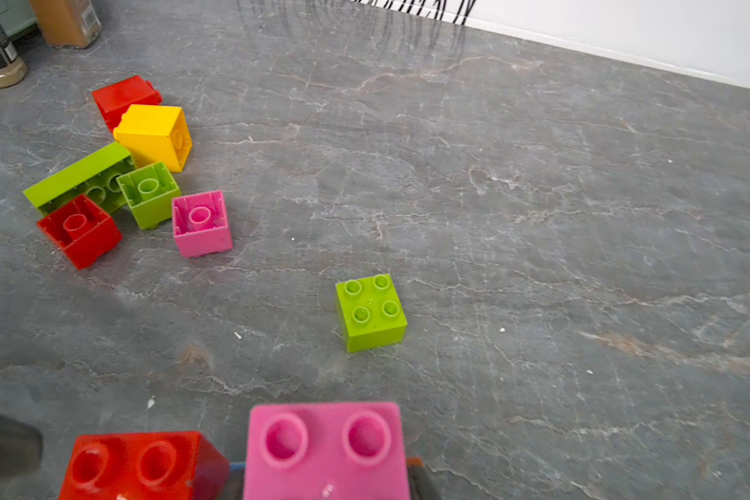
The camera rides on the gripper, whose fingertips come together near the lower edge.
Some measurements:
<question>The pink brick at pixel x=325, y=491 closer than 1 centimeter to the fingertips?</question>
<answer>no</answer>
